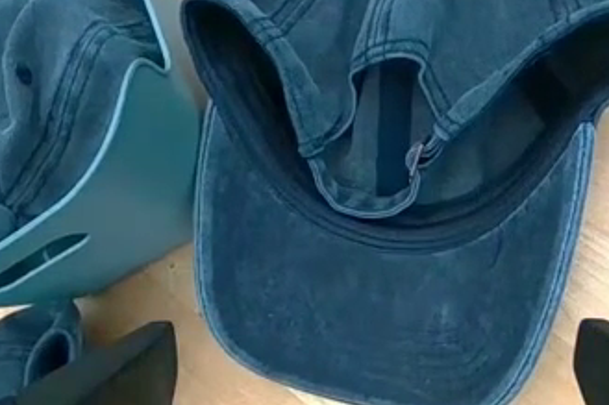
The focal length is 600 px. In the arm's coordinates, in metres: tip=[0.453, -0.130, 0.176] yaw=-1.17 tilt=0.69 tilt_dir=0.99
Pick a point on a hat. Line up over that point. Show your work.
Hat: pixel (417, 61)
Going straight down, the gripper lands at: (493, 353)
Gap right in the image ~ -0.025 m
Gap up in the image ~ 0.128 m
Image right, in the arm's axes = (cos(yaw), sin(yaw)) = (cos(-1.17), sin(-1.17)) = (0.390, -0.921)
Image up, in the arm's axes = (-sin(yaw), cos(yaw)) = (0.921, 0.390)
Move = gap right * image right + gap up * image up = -0.025 * (0.390, -0.921) + 0.128 * (0.921, 0.390) = (0.108, 0.073) m
Target = tip + move = (0.453, -0.130) + (0.108, 0.073) = (0.561, -0.057) m
Length of the move = sqrt(0.108**2 + 0.073**2) = 0.130 m
Already lined up (within 0.02 m)? 0.130 >= 0.02, so no
